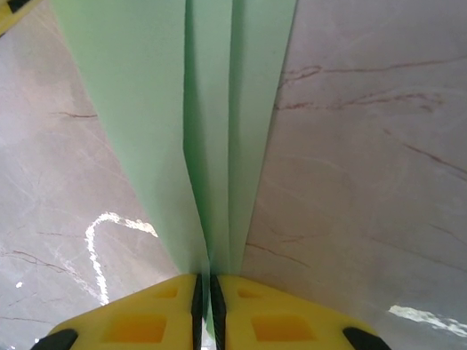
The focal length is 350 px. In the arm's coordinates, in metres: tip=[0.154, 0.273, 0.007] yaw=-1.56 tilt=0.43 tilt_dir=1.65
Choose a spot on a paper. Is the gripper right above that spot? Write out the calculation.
Paper: at (119, 5)
Where the gripper would land: (208, 291)
Gap right in the image ≈ -0.017 m
Gap up in the image ≈ 0.070 m
Image right, in the arm's axes = (cos(yaw), sin(yaw)) = (cos(-1.56), sin(-1.56)) = (0.011, -1.000)
Image up, in the arm's axes = (-sin(yaw), cos(yaw)) = (1.000, 0.011)
Move = gap right × image right + gap up × image up = -0.017 × (0.011, -1.000) + 0.070 × (1.000, 0.011) = (0.070, 0.018) m
Target = tip + move = (0.154, 0.273) + (0.070, 0.018) = (0.224, 0.291) m
Length of the move = √(0.070² + 0.018²) = 0.072 m
Lined up (within 0.02 m)? 0.072 ≥ 0.02, so no
